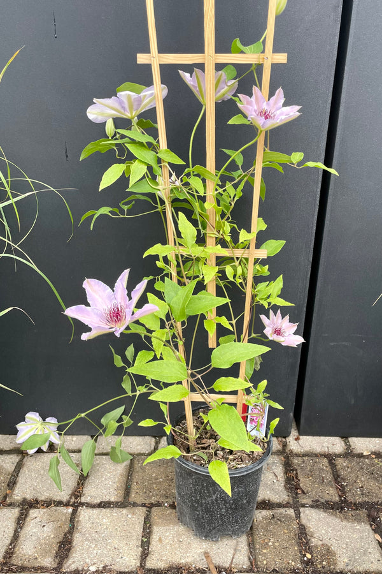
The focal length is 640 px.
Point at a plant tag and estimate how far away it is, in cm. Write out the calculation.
Pixel: (256, 417)
Edge pixels: (255, 435), (259, 402)
Apparent size = √((259 - 255)² + (435 - 402)²) = 33 px
Actual size ≈ 8.1 cm
Distance from the camera = focal length × actual size / apparent size = 640 × 8.1 / 33 = 157.1 cm
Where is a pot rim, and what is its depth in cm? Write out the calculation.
Pixel: (232, 470)
Edge pixels: (168, 442), (265, 463)
Apparent size = √((265 - 168)² + (463 - 442)²) = 99 px
Actual size ≈ 22.7 cm
Distance from the camera = focal length × actual size / apparent size = 640 × 22.7 / 99 = 146.7 cm
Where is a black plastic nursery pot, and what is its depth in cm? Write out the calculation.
Pixel: (214, 500)
Edge pixels: (176, 501), (258, 493)
Apparent size = √((258 - 176)² + (501 - 493)²) = 82 px
Actual size ≈ 19.6 cm
Distance from the camera = focal length × actual size / apparent size = 640 × 19.6 / 82 = 153.0 cm
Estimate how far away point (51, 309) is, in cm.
178.0
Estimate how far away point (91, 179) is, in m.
1.653
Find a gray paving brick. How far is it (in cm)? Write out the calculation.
Pixel: (189, 546)
Edge pixels: (151, 537), (247, 559)
Apparent size = √((247 - 151)² + (559 - 537)²) = 98 px
Actual size ≈ 24.2 cm
Distance from the camera = focal length × actual size / apparent size = 640 × 24.2 / 98 = 158.0 cm
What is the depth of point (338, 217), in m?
1.671
